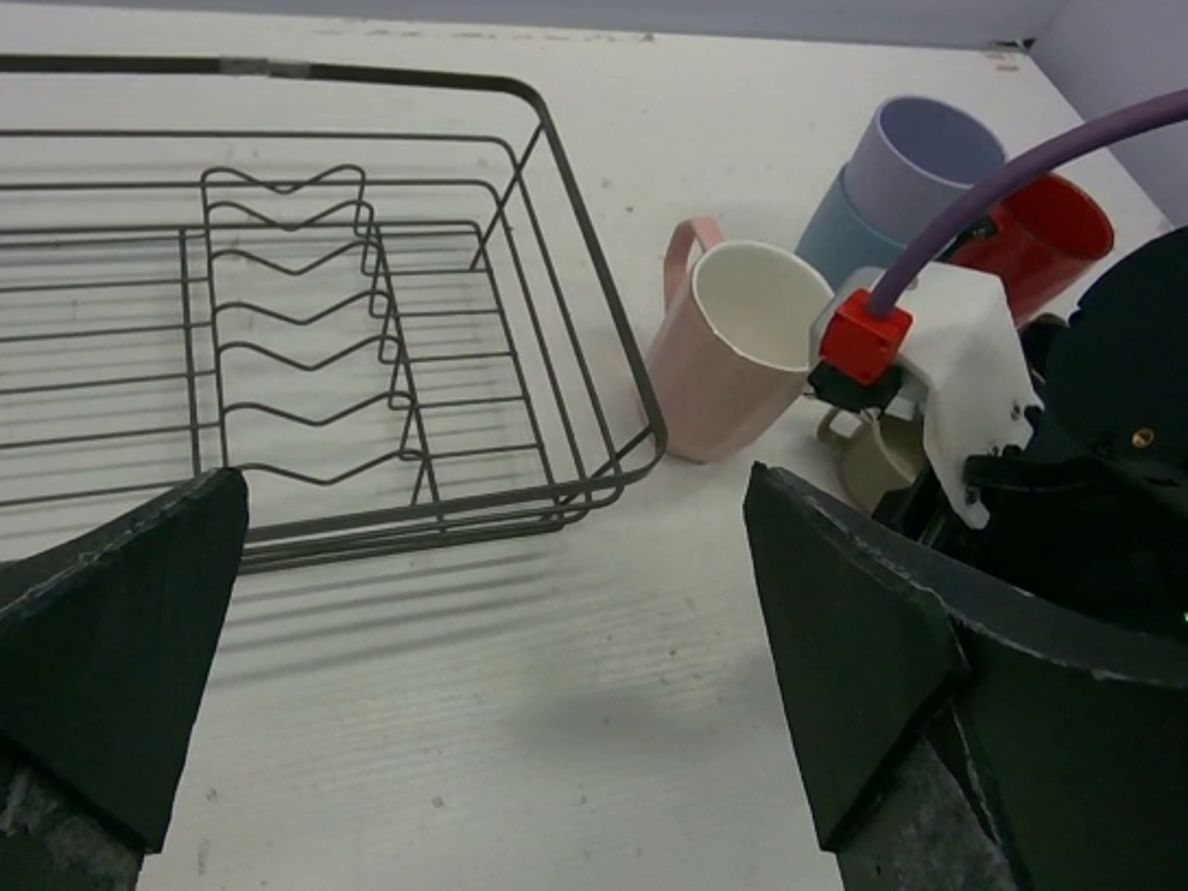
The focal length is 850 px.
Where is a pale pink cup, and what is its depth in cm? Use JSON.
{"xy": [728, 354], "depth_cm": 40.2}
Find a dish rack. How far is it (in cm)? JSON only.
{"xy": [97, 300], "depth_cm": 46.1}
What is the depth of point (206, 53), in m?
0.593
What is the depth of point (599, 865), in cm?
36.2
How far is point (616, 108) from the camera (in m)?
0.667
